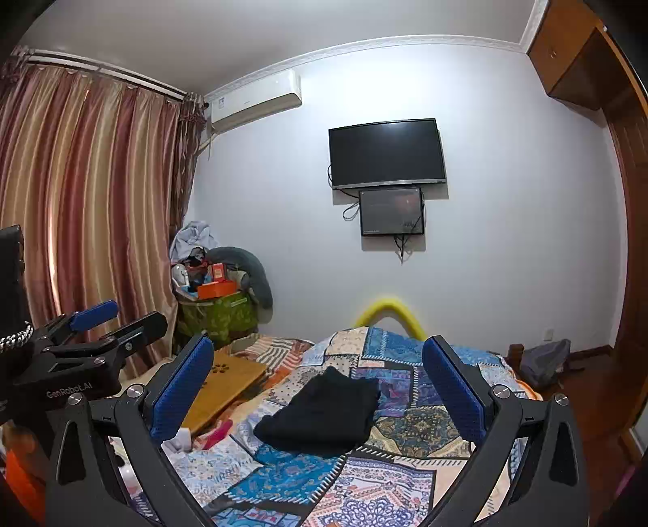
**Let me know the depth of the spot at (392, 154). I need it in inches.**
54.8

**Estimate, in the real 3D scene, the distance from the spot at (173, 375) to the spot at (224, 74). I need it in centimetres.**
243.6

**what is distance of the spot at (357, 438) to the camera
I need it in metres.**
0.407

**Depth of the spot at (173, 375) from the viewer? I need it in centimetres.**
8.1

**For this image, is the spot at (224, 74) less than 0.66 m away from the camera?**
No

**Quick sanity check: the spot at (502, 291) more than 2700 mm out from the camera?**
No

